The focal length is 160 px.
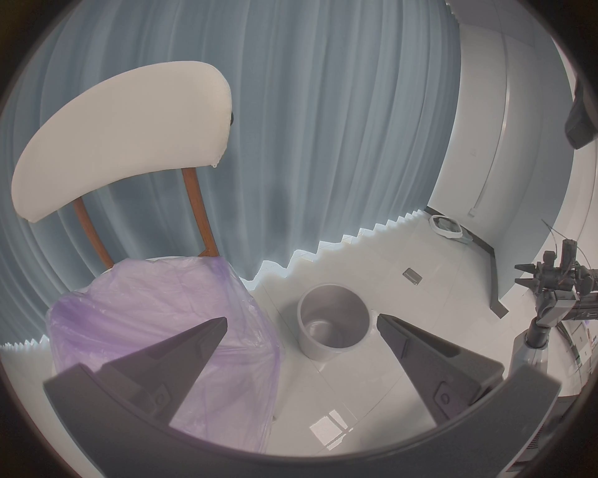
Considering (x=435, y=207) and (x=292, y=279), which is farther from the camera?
(x=435, y=207)

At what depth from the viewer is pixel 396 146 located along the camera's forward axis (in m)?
0.87

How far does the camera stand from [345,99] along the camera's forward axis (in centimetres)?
49.4

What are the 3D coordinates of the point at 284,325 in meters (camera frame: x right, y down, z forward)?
(-0.062, 0.360, 0.629)

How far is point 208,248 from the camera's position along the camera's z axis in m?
0.37

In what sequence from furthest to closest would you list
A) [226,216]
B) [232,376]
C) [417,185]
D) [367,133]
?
1. [417,185]
2. [367,133]
3. [226,216]
4. [232,376]

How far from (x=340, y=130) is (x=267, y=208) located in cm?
45.2

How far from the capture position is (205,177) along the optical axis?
47.3 centimetres

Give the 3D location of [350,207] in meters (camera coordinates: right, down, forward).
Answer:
(0.300, -0.191, 0.906)

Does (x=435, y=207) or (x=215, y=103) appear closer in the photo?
(x=215, y=103)

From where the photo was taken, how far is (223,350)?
0.16 meters

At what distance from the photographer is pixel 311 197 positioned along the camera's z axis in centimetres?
77.5

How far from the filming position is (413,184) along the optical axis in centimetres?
121.2

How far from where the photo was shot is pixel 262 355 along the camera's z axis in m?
0.17

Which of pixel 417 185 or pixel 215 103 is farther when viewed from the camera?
pixel 417 185

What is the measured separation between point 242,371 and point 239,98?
57.2 cm

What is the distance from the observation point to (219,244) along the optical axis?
636mm

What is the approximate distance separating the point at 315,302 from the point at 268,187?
0.48 metres

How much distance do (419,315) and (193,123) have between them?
107.2 centimetres

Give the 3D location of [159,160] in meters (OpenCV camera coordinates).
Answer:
(-0.209, -0.120, 0.178)

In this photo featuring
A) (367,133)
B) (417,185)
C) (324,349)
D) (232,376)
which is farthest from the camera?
(417,185)

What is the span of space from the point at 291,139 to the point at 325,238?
2.209 ft

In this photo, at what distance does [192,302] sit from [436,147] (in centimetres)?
205.8
